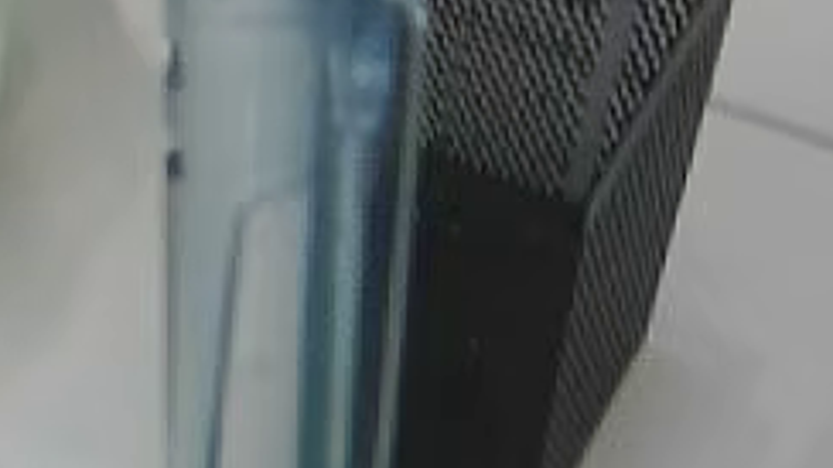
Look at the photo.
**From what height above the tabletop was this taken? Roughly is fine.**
approx. 12in

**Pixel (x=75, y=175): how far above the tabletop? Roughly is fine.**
approx. 0in

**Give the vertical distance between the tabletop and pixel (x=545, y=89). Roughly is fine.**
approx. 3in

